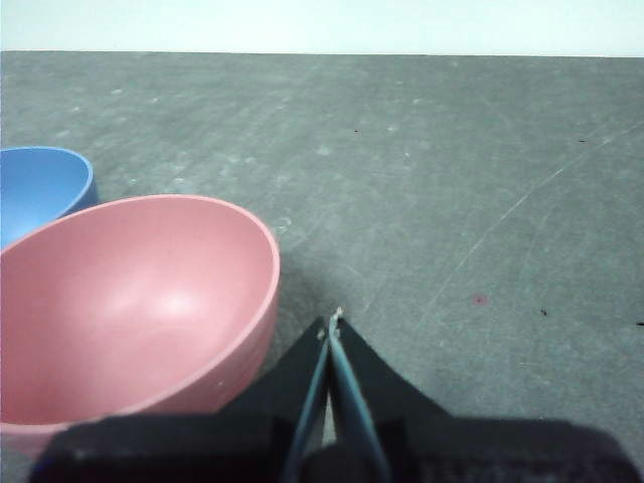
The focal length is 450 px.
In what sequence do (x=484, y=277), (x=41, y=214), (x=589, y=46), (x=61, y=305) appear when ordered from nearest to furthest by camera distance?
(x=61, y=305) < (x=484, y=277) < (x=41, y=214) < (x=589, y=46)

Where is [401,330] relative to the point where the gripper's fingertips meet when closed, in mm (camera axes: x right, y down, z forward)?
(44, 29, 140)

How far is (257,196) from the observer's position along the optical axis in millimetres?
406

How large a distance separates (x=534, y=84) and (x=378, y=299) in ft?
1.44

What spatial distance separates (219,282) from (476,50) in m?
0.61

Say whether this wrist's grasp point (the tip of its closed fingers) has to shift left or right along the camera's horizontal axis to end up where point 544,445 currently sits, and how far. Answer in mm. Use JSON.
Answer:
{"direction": "right", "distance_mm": 26}

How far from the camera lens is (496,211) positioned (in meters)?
0.36

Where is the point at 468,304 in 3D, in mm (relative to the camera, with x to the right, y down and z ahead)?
(88, 41, 288)

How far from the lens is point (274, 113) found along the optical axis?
0.56m

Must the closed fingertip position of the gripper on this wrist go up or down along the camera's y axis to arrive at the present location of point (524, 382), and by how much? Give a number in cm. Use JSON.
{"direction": "down", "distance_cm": 5.0}

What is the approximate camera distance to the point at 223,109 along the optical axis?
57.7cm

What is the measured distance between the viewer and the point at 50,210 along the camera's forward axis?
13.54 inches

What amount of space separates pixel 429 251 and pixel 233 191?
0.19 m

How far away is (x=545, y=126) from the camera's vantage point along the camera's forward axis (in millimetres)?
482

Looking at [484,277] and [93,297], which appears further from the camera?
[484,277]

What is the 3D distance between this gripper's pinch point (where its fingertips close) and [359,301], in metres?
0.16

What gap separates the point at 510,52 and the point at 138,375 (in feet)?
2.25

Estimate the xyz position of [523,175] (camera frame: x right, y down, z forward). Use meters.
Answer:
(0.172, -0.057, 0.404)

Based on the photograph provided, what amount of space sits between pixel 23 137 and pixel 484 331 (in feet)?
1.83

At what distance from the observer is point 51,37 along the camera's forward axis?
85.2 centimetres

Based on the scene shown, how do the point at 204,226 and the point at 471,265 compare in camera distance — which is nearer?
the point at 204,226

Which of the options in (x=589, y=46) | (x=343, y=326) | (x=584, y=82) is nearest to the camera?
(x=343, y=326)

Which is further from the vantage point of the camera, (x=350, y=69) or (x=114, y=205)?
(x=350, y=69)

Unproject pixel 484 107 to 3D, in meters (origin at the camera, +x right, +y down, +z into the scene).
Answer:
(0.181, -0.156, 0.535)

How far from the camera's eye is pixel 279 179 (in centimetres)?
42.7

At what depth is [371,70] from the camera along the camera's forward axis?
0.67m

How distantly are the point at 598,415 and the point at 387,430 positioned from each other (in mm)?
209
